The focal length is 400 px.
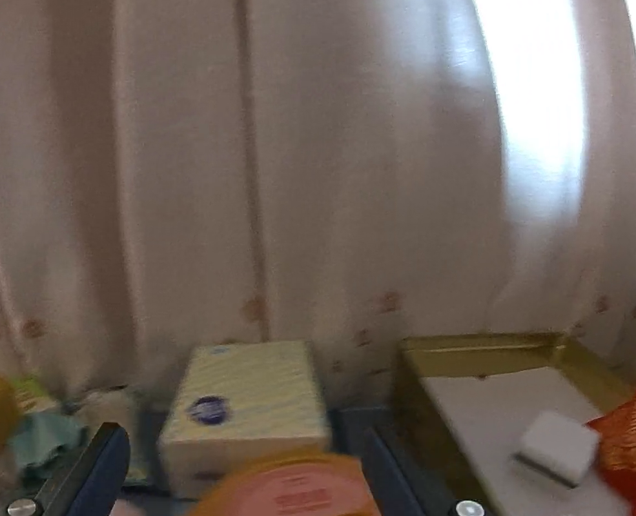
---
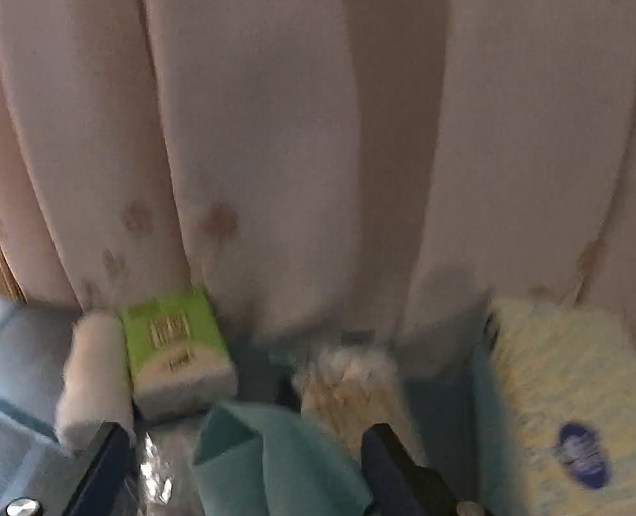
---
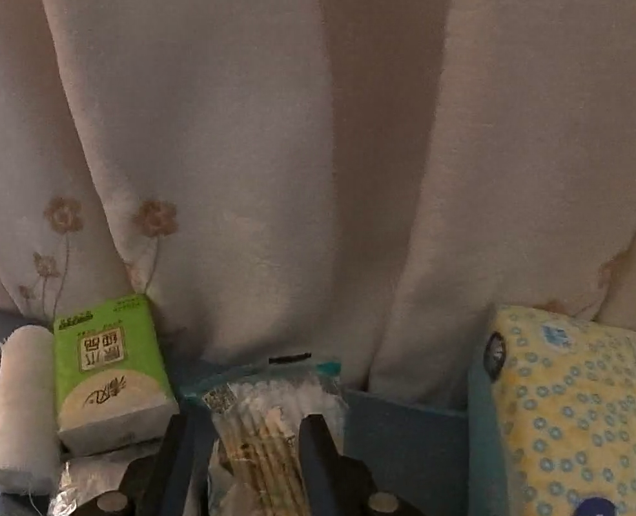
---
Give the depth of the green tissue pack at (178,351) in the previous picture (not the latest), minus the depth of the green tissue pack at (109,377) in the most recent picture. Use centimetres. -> 4.4 centimetres
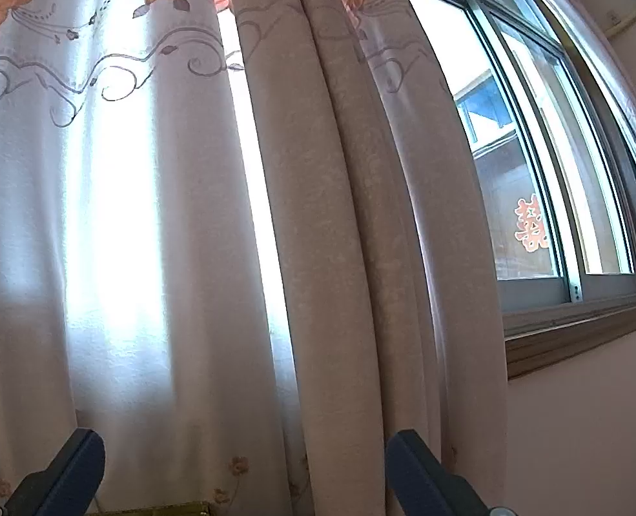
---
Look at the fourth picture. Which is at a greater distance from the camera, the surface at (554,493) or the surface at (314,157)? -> the surface at (554,493)
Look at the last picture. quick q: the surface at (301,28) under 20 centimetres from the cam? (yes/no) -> no
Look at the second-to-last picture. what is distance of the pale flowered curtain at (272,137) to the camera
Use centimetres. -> about 11.6 centimetres
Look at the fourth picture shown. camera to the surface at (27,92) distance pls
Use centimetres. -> about 29.0 centimetres
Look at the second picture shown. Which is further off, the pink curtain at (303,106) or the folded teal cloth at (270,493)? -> the pink curtain
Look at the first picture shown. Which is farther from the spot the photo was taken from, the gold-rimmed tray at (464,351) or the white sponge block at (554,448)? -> the gold-rimmed tray
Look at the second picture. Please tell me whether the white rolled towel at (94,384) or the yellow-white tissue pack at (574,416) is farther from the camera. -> the white rolled towel
